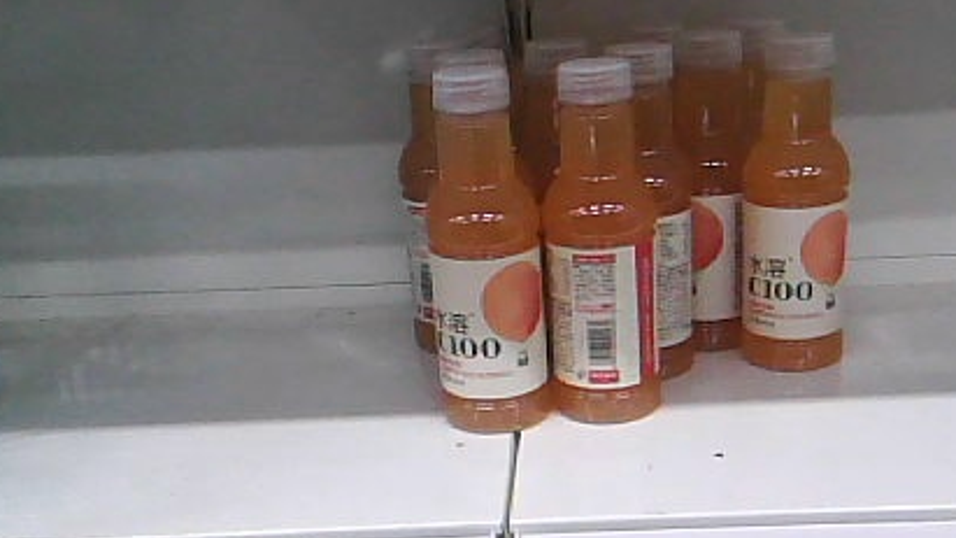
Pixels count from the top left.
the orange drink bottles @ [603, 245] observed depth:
61.4 cm.
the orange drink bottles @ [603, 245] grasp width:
5.9 cm.
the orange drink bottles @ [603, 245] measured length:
19.7 cm.
